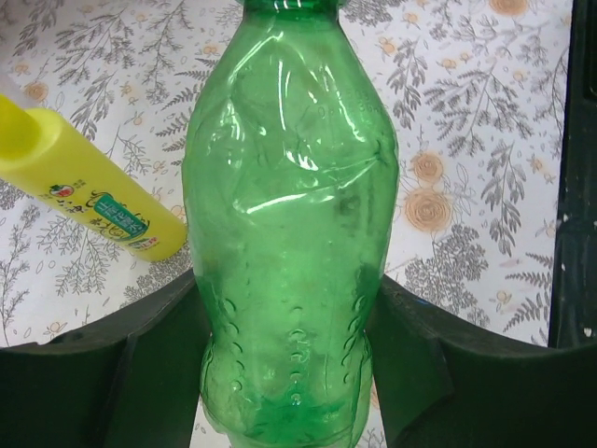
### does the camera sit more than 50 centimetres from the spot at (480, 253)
no

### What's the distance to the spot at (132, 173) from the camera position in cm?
That's 34.6 centimetres.

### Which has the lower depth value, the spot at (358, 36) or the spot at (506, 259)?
Pretty sure it's the spot at (506, 259).

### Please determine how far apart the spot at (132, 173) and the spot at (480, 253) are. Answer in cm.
About 32.1 centimetres, straight-line.

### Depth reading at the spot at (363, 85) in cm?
Estimated at 9.1 centimetres.

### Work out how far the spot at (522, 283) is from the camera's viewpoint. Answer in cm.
About 29.6 centimetres from the camera.

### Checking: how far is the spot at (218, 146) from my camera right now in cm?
Close to 8.8 centimetres.

